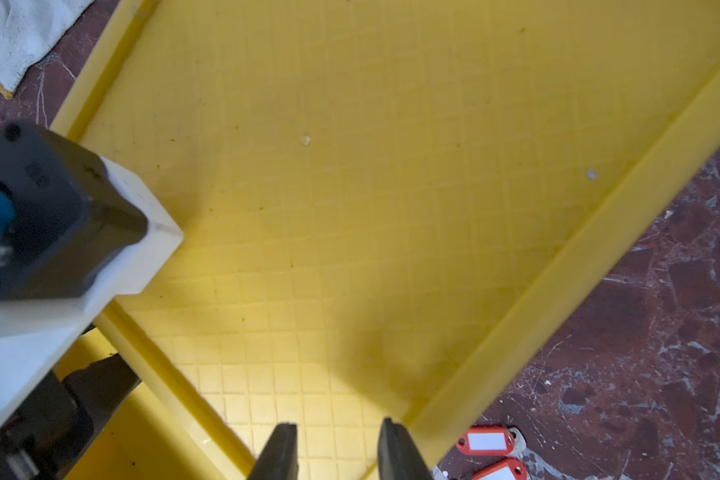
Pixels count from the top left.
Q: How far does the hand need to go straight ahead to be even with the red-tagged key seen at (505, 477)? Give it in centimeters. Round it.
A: approx. 12 centimeters
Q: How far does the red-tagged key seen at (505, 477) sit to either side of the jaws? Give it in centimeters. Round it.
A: right 15 centimeters
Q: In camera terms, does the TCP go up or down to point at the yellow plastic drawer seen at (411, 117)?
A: up
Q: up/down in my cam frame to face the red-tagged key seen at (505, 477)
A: down
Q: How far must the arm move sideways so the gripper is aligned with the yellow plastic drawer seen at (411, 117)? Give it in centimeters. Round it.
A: right 2 centimeters
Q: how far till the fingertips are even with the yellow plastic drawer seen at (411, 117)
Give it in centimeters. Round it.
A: approx. 5 centimeters
